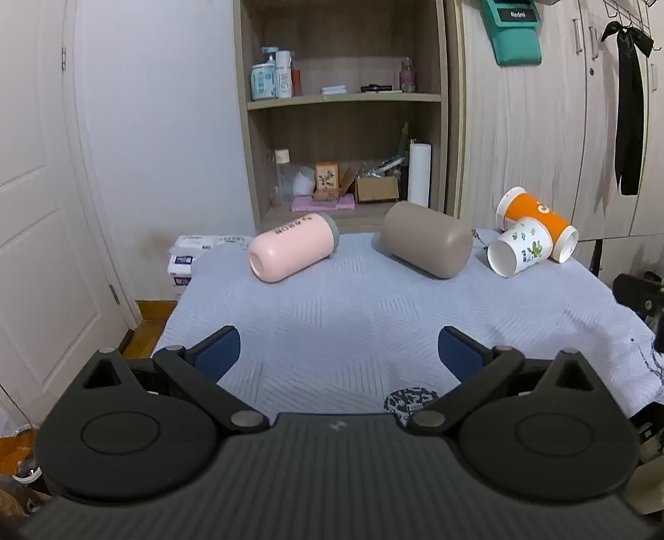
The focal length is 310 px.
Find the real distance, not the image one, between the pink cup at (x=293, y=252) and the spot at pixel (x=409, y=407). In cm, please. Roughly 22.1cm
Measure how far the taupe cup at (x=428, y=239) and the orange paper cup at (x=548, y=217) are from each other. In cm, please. Roughly 22.1cm
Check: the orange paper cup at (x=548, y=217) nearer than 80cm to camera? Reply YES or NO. YES
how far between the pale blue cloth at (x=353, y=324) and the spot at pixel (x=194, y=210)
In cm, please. Roughly 102.2cm
